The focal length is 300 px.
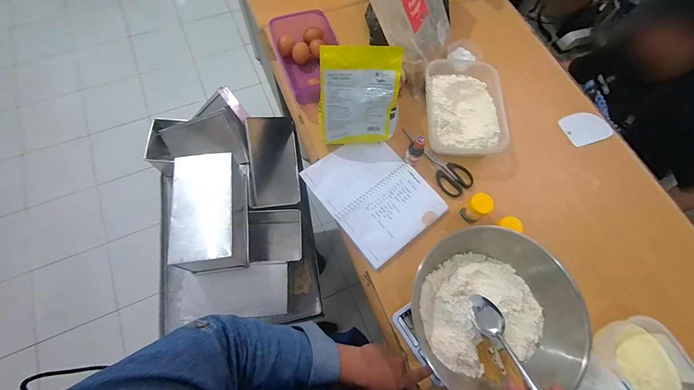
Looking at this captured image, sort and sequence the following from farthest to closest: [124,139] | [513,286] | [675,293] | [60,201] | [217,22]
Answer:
[217,22] → [124,139] → [60,201] → [675,293] → [513,286]

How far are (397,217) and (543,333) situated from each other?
1.039ft

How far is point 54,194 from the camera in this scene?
4.612ft

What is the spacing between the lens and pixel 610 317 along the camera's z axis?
55.9 cm

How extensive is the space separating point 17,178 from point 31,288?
21.39 inches

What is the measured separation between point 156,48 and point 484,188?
6.230ft

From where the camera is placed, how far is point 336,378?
39.9 cm

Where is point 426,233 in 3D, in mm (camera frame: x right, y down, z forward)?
(167, 81, 623)

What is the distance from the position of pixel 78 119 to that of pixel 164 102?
1.354 ft

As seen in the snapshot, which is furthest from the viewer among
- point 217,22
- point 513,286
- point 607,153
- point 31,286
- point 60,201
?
point 217,22

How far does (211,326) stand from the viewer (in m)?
0.34

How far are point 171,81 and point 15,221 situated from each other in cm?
95.3

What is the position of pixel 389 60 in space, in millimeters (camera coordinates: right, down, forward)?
(80, -255, 558)

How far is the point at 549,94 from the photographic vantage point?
743 millimetres

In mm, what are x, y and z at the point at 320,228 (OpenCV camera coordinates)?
(-127, 158, 1410)

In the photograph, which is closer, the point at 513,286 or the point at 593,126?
the point at 513,286

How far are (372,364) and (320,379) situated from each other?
0.09 meters

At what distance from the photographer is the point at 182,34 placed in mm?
1754

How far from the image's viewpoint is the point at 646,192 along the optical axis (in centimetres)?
66.5

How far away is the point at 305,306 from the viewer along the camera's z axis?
0.79m

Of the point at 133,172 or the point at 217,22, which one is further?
the point at 217,22

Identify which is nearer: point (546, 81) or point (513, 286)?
point (513, 286)

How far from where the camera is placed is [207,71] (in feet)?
5.87
